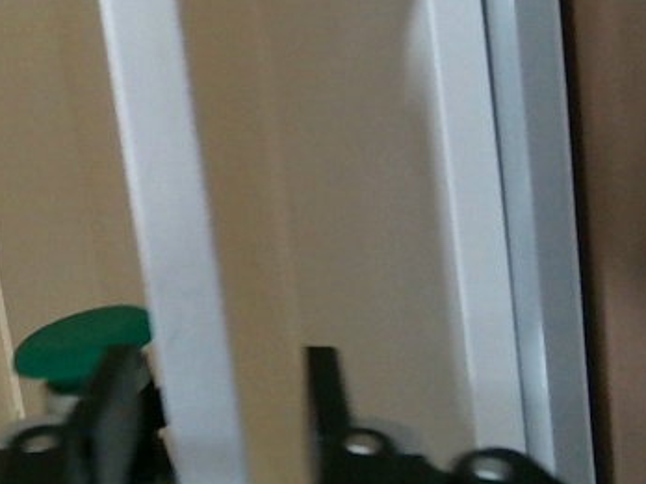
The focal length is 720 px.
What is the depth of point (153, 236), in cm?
11.7
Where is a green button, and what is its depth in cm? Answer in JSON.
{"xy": [60, 355], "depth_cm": 17.9}
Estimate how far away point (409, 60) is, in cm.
15.5
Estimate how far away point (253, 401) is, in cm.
25.3
